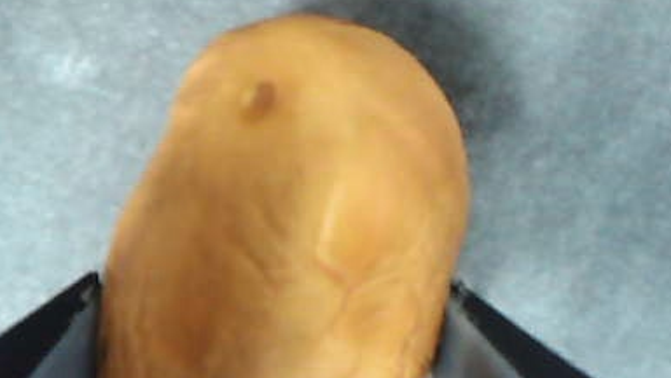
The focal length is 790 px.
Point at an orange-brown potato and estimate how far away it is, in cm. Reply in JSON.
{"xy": [282, 284], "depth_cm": 10.1}
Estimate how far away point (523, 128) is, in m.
0.153
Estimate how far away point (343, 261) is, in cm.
10.2
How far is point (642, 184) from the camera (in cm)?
15.0
